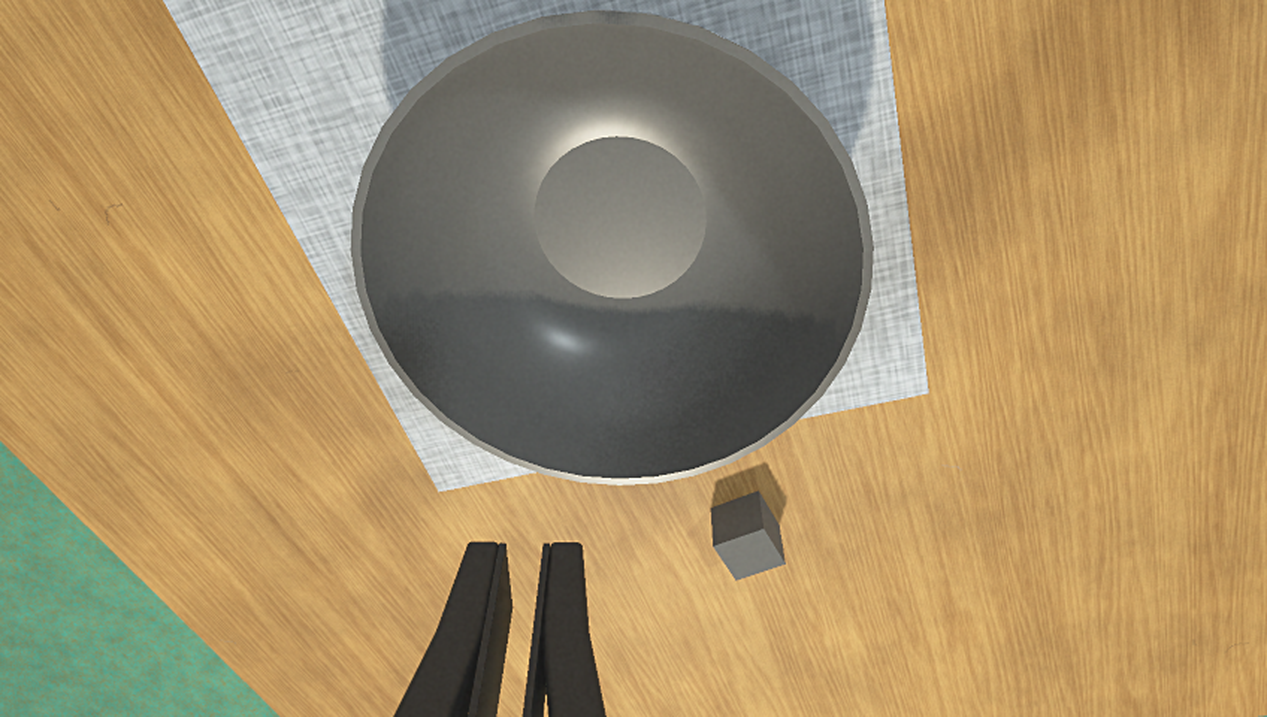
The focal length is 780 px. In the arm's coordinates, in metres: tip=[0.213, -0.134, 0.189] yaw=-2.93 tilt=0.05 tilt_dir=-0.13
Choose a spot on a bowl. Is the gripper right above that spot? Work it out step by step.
Bowl: pixel (611, 247)
Spot straight below the gripper: (597, 236)
Gap right in the picture ≈ 0.005 m
Gap up in the picture ≈ -0.004 m
Picture right, in the arm's axes = (cos(yaw), sin(yaw)) = (cos(-2.93), sin(-2.93)) = (-0.978, -0.210)
Picture up, in the arm's axes = (-sin(yaw), cos(yaw)) = (0.210, -0.978)
Move = gap right * picture right + gap up * picture up = 0.005 * (-0.978, -0.210) + (-0.004) * (0.210, -0.978) = (-0.006, 0.003) m
Goal = tip + move = (0.213, -0.134) + (-0.006, 0.003) = (0.207, -0.131) m
Distance to move = sqrt((-0.006)^2 + 0.003^2) = 0.007 m
Lined up (within 0.02 m)? 0.007 < 0.02, so yes
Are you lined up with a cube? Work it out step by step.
Cube: pixel (747, 537)
Spot straight below the gripper: (597, 236)
Gap right in the picture ≈ 0.066 m
Gap up in the picture ≈ -0.131 m
Picture right, in the arm's axes = (cos(yaw), sin(yaw)) = (cos(-2.93), sin(-2.93)) = (-0.978, -0.210)
Picture up, in the arm's axes = (-sin(yaw), cos(yaw)) = (0.210, -0.978)
Move = gap right * picture right + gap up * picture up = 0.066 * (-0.978, -0.210) + (-0.131) * (0.210, -0.978) = (-0.092, 0.114) m
Goal = tip + move = (0.213, -0.134) + (-0.092, 0.114) = (0.121, -0.020) m
Distance to move = sqrt((-0.092)^2 + 0.114^2) = 0.146 m
Lined up (within 0.02 m)? 0.146 >= 0.02, so no
